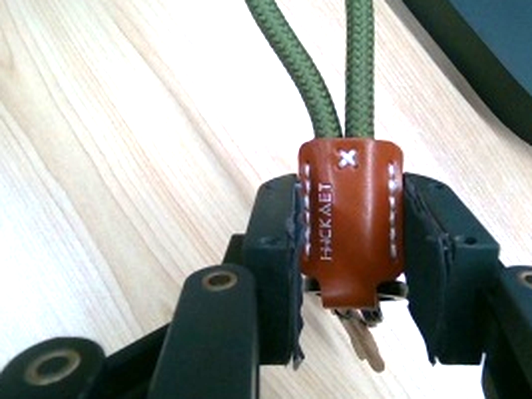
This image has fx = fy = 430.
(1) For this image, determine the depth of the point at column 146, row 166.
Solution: 21.2cm
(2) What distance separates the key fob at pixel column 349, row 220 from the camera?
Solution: 9.2cm
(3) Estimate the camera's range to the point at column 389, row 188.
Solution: 9.2cm
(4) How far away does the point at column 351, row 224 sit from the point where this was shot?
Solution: 9.1cm
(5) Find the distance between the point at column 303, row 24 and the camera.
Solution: 22.0cm
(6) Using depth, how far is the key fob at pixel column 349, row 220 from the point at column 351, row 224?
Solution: 0.1cm
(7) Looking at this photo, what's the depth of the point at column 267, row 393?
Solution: 19.0cm
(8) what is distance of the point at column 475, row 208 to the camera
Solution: 19.9cm
